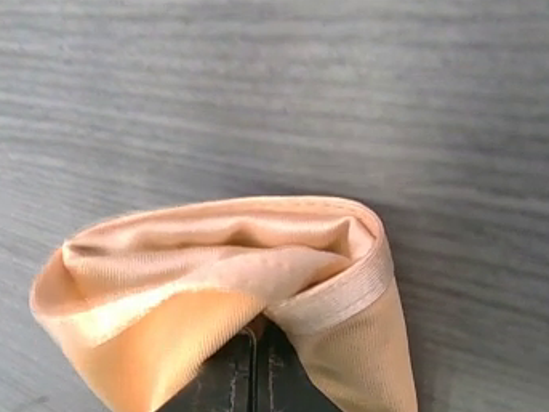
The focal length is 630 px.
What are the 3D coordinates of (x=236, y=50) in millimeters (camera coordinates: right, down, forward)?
(-9, -35, 146)

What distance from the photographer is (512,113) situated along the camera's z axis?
111 millimetres

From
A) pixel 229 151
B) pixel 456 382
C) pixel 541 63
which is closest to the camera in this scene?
pixel 541 63

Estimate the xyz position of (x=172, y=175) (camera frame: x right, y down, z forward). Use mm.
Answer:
(-27, -8, 167)

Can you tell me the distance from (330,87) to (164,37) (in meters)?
0.049

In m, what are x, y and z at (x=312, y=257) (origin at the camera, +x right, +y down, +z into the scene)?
(0.007, 0.010, 0.117)

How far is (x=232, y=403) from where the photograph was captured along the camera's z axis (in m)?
0.096

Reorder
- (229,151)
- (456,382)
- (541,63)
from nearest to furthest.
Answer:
(541,63) < (456,382) < (229,151)

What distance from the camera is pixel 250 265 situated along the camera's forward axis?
113mm

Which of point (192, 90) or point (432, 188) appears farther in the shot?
point (192, 90)

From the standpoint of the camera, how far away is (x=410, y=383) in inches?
5.11

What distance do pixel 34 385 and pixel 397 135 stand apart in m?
0.187

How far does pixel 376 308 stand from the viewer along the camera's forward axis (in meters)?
0.117

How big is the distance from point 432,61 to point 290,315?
0.174ft

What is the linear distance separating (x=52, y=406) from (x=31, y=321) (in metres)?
0.036

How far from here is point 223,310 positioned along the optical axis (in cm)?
11.1

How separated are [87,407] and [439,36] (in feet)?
0.579

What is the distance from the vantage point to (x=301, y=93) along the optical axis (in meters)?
0.137

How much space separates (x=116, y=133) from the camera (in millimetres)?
177

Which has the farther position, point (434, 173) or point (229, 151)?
point (229, 151)

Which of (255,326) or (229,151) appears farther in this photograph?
(229,151)

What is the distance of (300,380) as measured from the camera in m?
0.107

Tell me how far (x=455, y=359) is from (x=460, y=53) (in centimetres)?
6.0
